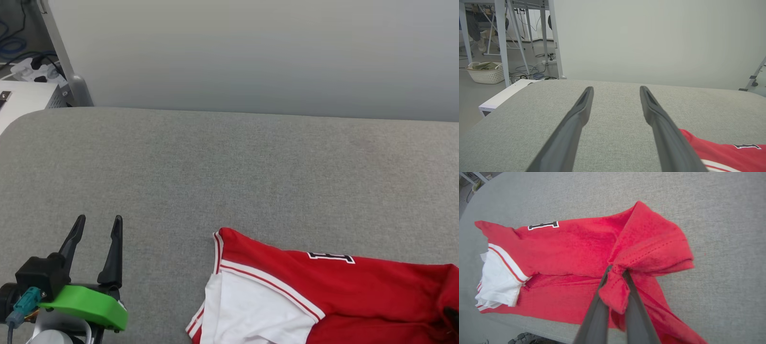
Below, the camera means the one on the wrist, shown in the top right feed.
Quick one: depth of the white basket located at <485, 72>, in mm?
Around 1012 millimeters.
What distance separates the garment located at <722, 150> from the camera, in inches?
I'd estimate 8.4 inches.
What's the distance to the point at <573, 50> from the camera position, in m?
About 0.689 meters from the camera.
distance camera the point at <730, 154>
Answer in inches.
8.2 inches, roughly.
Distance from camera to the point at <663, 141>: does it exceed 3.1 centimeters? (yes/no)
yes
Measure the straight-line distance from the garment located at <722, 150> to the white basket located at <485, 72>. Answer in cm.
I'd say 160.5 centimeters.
